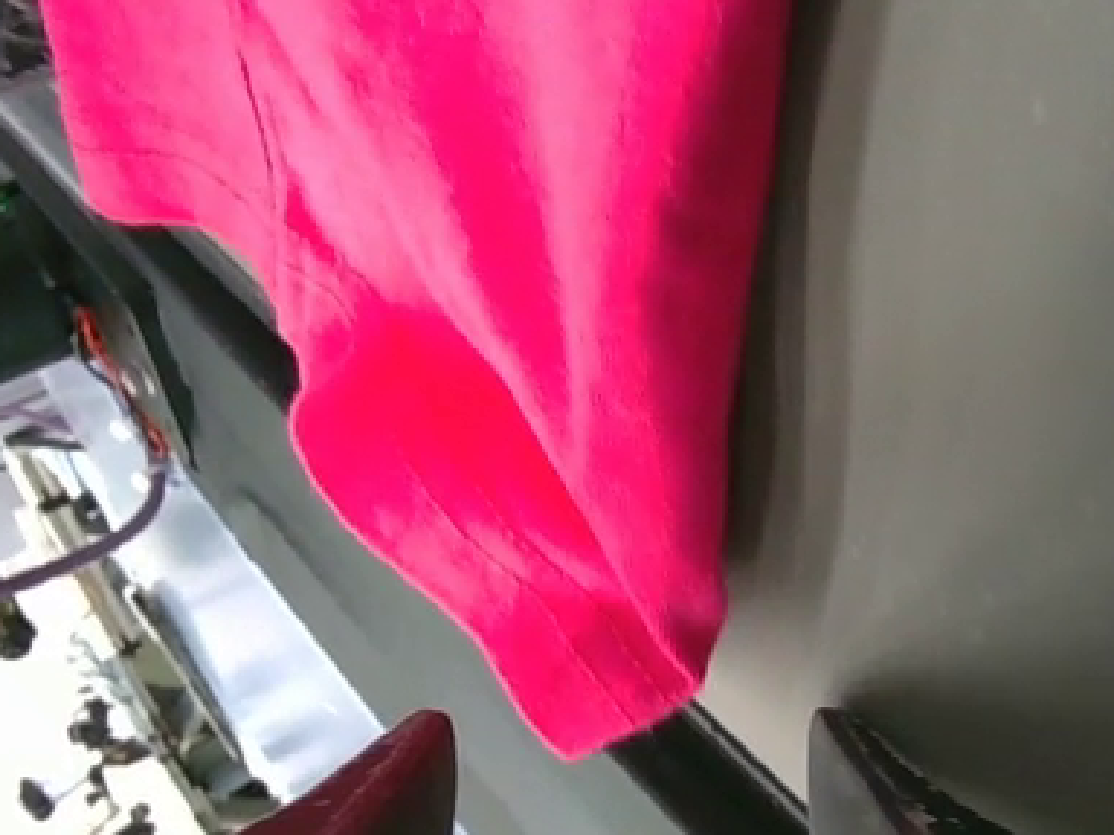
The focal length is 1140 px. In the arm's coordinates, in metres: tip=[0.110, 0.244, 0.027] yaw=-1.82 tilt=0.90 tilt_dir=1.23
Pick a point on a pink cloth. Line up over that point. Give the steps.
Pink cloth: pixel (468, 102)
Spot straight below the gripper: (652, 717)
Error right in the image ≈ -0.036 m
Error up in the image ≈ 0.068 m
Image right, in the arm's axes = (cos(yaw), sin(yaw)) = (cos(-1.82), sin(-1.82)) = (-0.247, -0.969)
Image up, in the arm's axes = (-sin(yaw), cos(yaw)) = (0.969, -0.247)
Move = error right × image right + error up × image up = -0.036 × (-0.247, -0.969) + 0.068 × (0.969, -0.247) = (0.075, 0.018) m
Target = tip + move = (0.110, 0.244) + (0.075, 0.018) = (0.185, 0.262) m
Distance to move = √(0.075² + 0.018²) = 0.077 m
Lined up before the move (within 0.02 m)? 0.077 ≥ 0.02, so no
